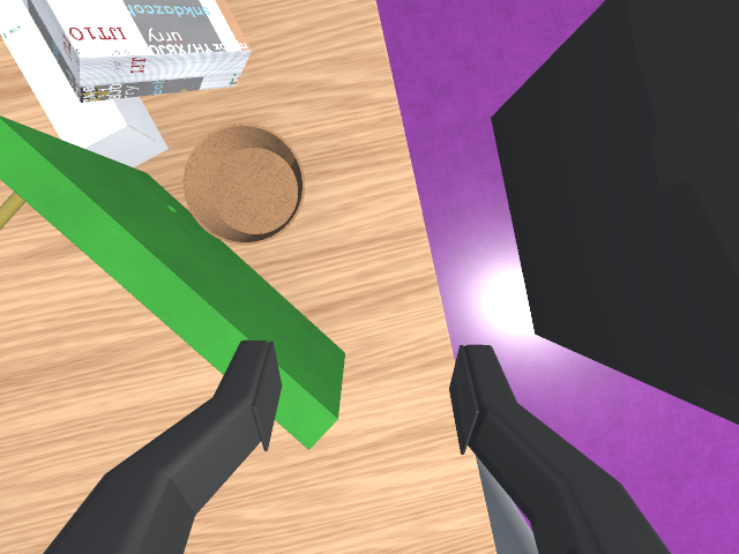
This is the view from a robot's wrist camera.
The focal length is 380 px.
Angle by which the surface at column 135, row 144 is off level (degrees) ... 90
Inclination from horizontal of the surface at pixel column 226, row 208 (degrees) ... 0
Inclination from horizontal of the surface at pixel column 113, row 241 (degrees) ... 0
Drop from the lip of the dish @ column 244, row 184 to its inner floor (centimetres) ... 2.8
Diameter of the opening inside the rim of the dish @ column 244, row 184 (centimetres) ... 8.2
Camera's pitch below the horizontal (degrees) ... 86
